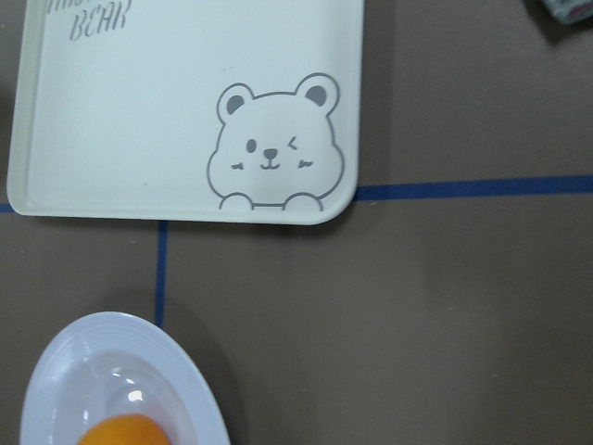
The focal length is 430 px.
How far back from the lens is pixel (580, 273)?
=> The depth is 23.1 centimeters.
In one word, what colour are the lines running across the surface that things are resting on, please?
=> Blue
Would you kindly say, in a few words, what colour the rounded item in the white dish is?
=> Bright orange
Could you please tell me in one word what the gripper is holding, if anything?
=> Nothing
